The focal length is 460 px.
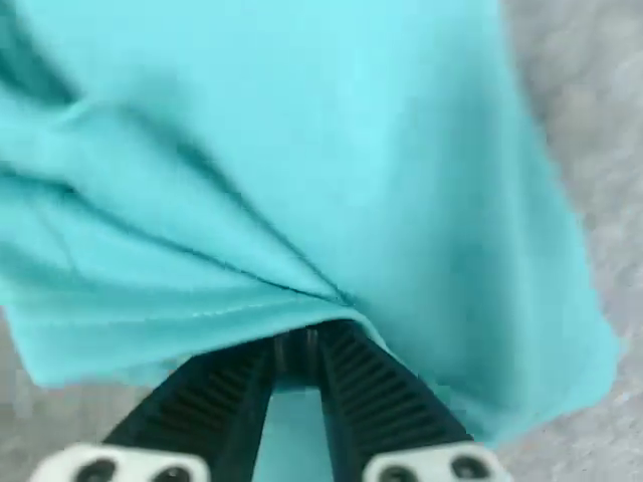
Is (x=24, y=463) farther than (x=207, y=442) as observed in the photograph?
Yes

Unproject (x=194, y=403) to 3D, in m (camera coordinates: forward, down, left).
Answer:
(0.090, 0.033, 0.024)

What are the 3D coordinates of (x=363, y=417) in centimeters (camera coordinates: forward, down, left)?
(8.8, 3.5, -0.9)

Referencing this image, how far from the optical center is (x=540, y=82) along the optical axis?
0.14 meters

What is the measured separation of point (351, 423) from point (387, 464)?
0.01 m

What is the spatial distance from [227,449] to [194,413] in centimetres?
1.1

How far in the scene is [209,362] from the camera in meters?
0.10

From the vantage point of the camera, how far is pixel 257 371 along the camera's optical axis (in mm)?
103

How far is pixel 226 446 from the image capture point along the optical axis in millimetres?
80

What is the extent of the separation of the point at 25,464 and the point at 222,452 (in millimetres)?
111

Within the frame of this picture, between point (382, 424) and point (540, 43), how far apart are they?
0.399ft

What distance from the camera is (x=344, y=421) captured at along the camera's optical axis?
8.7cm

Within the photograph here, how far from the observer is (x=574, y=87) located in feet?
0.48

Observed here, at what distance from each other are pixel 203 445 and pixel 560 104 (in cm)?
14.2

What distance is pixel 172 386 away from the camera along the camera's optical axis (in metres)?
0.09

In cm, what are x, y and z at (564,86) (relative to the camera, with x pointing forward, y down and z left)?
(14.5, -4.8, -7.9)

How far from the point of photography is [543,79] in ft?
0.47

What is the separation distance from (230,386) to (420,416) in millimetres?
39

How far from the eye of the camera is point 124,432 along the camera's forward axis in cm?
8.0
